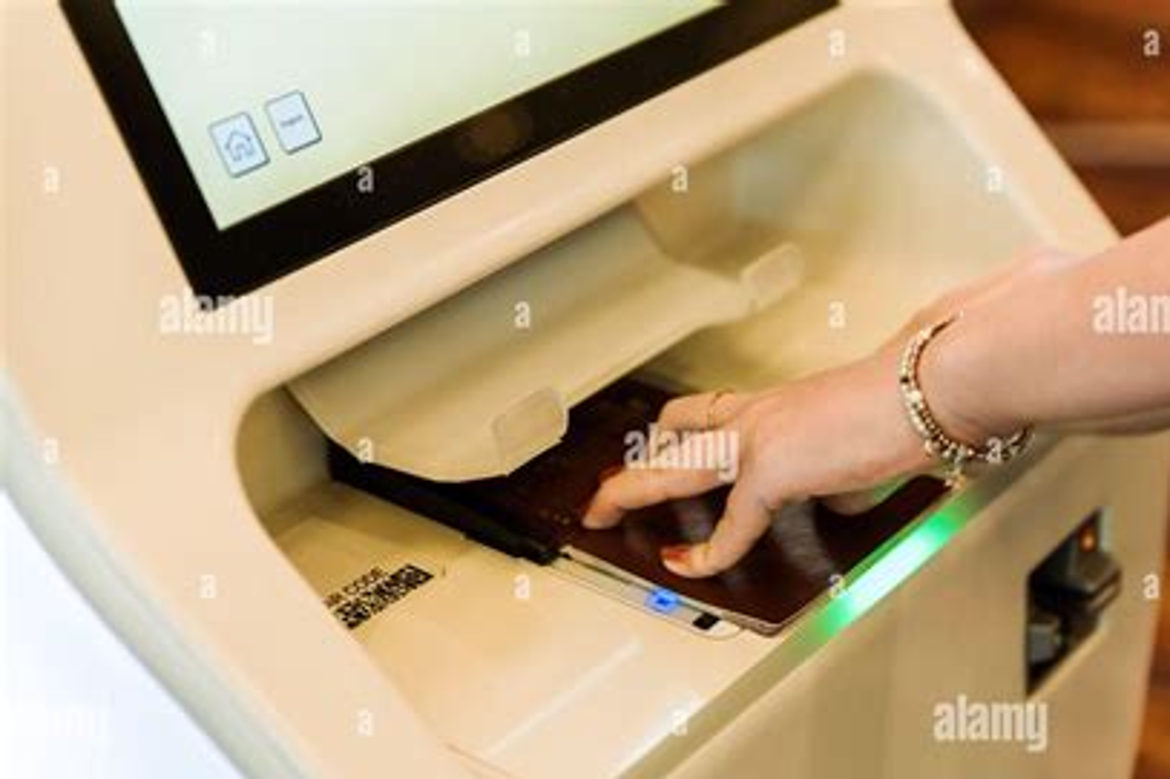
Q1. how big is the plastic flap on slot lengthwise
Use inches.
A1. 6.2 in.

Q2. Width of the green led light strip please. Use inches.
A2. 0.5 in.

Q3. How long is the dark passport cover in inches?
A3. 6.6 in.

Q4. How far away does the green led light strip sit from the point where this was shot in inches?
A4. 31.2 in.

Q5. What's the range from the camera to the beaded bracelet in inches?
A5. 30.2 in.

